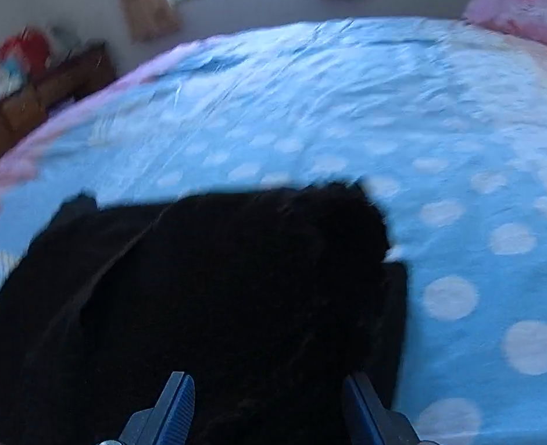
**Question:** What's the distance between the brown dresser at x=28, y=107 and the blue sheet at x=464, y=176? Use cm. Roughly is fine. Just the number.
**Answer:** 221

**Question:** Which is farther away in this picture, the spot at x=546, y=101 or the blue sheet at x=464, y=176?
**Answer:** spot at x=546, y=101

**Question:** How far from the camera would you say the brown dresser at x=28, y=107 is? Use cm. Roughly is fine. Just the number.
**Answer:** 167

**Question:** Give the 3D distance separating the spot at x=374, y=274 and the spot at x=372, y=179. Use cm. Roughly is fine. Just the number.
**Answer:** 16

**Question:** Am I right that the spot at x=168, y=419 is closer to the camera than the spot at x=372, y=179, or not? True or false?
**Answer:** True

